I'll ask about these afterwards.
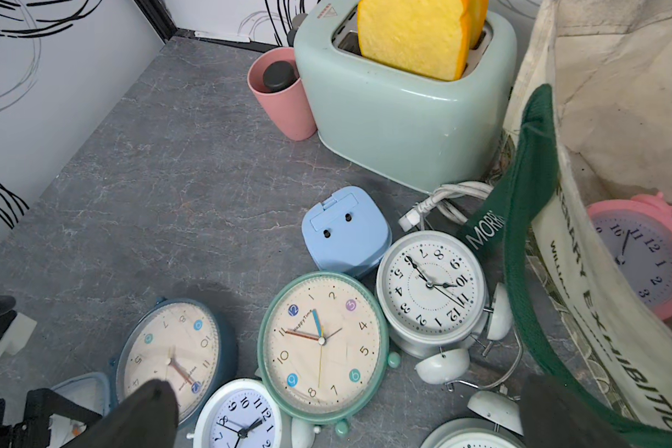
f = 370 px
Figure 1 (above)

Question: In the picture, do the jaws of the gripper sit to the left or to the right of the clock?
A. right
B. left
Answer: B

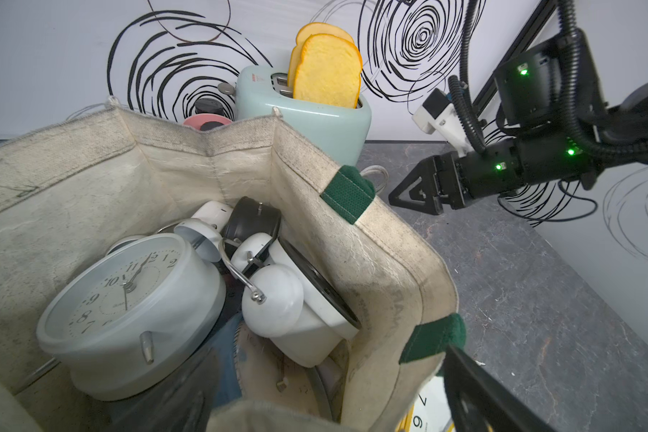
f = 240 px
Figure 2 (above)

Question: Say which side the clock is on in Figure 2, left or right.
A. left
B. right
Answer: A

